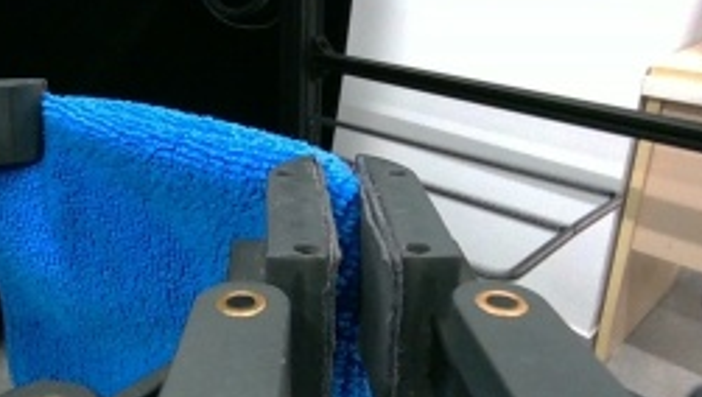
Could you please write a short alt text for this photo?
A dark robotic gripper pinches a piece of fabric in front of a black metal frame.
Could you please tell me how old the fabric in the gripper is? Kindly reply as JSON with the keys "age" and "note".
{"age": null, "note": "The fabric's age can't be told from a photo."}
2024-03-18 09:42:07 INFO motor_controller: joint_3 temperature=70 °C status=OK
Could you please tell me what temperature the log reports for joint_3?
70 °C
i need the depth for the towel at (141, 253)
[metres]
0.16 metres
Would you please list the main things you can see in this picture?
I can see a blue cloth, dark gripper jaws, black metal bars, a white surface behind them and part of a light wooden piece of furniture.
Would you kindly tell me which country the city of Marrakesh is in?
Marrakesh is in Morocco.
